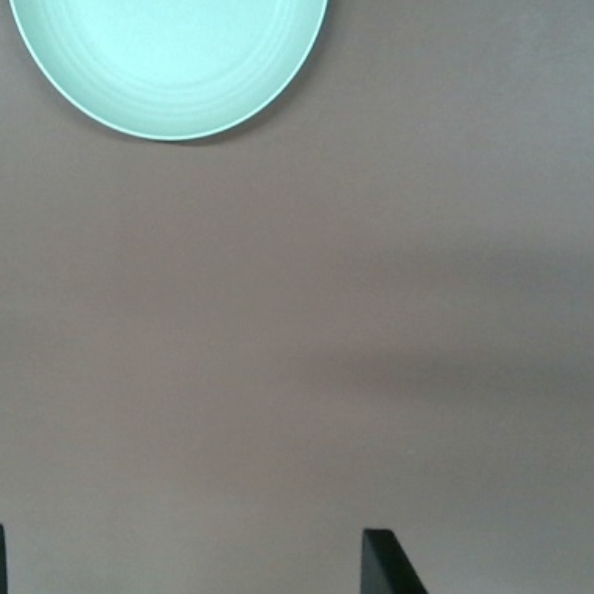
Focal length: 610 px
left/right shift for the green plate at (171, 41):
left 3.0 cm
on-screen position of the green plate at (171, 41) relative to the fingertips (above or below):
above
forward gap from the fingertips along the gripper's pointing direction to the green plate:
31.7 cm
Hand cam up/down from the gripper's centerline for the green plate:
up
